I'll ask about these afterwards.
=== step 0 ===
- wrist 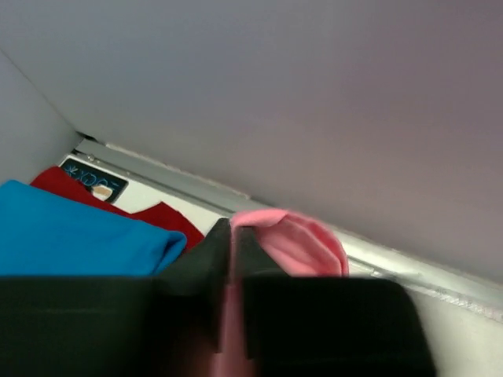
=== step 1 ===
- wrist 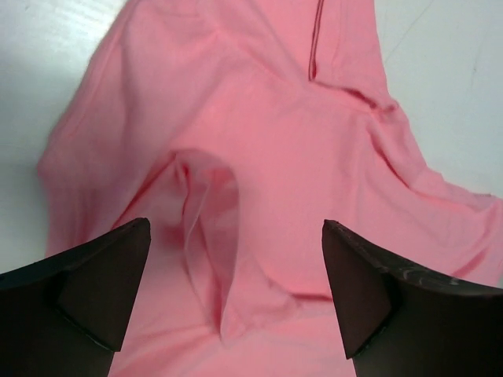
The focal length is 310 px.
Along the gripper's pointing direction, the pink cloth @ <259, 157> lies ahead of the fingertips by 0.086 meters.
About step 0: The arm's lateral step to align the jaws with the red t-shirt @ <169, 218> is 0.073 meters to the left.
